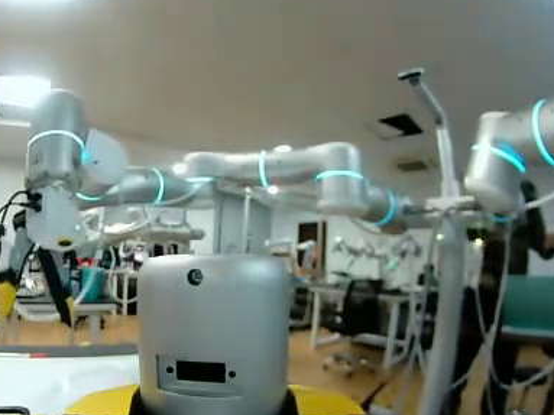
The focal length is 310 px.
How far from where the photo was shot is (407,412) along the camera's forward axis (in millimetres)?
1653

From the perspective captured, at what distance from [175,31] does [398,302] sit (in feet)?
10.060

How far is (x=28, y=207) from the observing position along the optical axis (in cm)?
31.2

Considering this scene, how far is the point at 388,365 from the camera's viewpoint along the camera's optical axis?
8.809 feet

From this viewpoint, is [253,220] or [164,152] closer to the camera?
[164,152]

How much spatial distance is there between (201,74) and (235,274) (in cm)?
283.7

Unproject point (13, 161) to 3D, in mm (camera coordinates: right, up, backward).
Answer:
(-3976, 933, -3440)

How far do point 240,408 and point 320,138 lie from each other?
3959mm

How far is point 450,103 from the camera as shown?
2600mm

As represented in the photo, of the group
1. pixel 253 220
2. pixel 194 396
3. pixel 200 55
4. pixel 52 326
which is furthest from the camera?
pixel 253 220

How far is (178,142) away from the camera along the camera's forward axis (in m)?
4.055

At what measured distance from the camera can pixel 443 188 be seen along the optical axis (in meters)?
0.995

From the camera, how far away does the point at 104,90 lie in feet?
8.526

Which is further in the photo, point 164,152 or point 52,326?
point 164,152

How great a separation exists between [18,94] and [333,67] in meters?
3.062

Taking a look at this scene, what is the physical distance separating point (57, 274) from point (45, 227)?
0.321ft

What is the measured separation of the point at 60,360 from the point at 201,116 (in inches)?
127.32

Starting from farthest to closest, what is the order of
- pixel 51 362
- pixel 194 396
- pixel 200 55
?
pixel 200 55 > pixel 51 362 > pixel 194 396

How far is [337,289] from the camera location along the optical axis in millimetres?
3350

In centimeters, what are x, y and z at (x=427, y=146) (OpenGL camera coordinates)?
(200.6, 85.6, -367.8)

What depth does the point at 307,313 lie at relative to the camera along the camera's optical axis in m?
4.539

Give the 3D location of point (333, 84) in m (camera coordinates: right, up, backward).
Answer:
(0.554, 1.147, -2.672)

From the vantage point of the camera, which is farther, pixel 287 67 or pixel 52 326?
pixel 52 326
